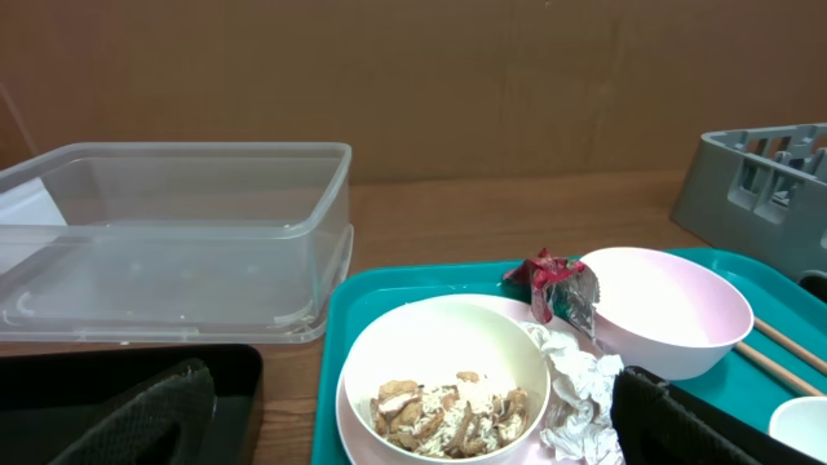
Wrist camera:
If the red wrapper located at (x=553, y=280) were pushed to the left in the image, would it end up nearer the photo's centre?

yes

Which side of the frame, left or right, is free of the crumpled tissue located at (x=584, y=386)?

left

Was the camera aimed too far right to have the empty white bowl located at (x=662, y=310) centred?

no

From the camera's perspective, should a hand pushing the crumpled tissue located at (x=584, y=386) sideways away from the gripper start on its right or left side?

left

